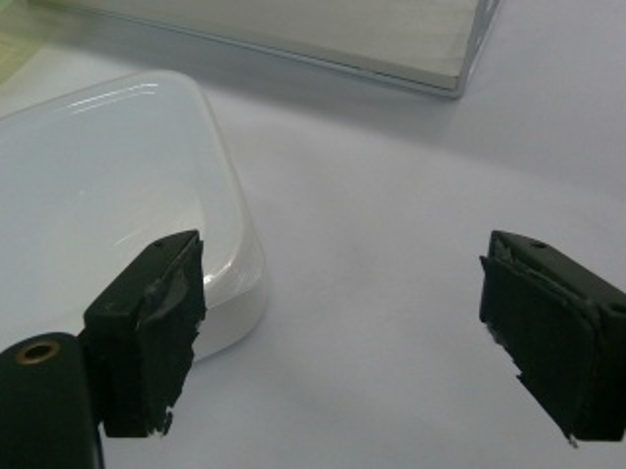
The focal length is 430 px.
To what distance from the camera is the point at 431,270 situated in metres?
0.20

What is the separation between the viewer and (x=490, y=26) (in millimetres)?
284

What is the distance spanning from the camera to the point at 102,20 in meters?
0.33

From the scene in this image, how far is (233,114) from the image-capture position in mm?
267

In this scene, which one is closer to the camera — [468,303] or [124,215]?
[124,215]

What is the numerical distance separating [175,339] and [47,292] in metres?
0.08

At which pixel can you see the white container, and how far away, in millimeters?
(79, 204), 157 millimeters

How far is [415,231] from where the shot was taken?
21.3cm

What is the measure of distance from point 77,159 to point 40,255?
44mm

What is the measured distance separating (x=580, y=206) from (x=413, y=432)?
0.14 meters

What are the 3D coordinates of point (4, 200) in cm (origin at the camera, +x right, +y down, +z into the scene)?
(-11.9, -1.3, 16.1)

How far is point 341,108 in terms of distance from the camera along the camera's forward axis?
26.1cm

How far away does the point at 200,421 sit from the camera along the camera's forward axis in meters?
0.18

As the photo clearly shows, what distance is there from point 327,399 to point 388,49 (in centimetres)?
20.4

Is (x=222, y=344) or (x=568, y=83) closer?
(x=222, y=344)

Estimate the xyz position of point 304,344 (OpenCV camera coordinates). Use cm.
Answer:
(-0.4, 4.9, 19.0)

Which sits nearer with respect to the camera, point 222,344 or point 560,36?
point 222,344

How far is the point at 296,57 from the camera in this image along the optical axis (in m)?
0.28
